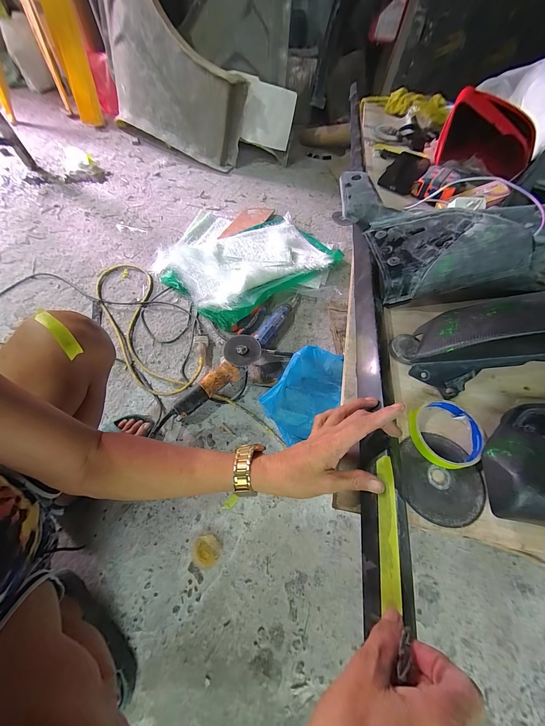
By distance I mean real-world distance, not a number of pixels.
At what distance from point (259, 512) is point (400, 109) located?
3.866 ft

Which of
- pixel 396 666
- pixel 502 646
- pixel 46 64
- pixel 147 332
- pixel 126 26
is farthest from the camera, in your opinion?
pixel 46 64

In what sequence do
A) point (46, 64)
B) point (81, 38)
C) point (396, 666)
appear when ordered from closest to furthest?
1. point (396, 666)
2. point (81, 38)
3. point (46, 64)

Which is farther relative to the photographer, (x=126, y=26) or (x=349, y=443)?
(x=126, y=26)

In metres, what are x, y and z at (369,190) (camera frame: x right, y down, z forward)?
(0.170, -0.303, 0.466)

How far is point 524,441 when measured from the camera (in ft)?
0.99

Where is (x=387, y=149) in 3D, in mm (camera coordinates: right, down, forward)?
(299, -554, 689)

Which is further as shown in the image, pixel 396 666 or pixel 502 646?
pixel 502 646

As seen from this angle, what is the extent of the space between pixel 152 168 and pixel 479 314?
1585 millimetres

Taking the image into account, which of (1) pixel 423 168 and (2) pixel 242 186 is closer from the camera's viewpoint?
(1) pixel 423 168

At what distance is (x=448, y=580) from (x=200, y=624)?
53.4 cm

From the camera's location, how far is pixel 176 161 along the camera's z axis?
135.6 cm

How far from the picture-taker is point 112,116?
56.66 inches

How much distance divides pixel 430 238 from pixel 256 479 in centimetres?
43.3

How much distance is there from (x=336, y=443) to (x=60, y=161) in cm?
182.0

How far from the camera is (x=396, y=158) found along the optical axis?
66.1 cm

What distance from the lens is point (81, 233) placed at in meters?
1.04

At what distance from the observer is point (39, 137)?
133.7 centimetres

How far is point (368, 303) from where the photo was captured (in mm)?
407

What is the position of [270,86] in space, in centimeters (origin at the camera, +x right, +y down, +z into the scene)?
(-0.9, -121.8, 116.8)

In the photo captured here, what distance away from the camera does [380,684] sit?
0.18 metres

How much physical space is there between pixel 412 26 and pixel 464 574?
1810mm

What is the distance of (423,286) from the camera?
1.331 feet
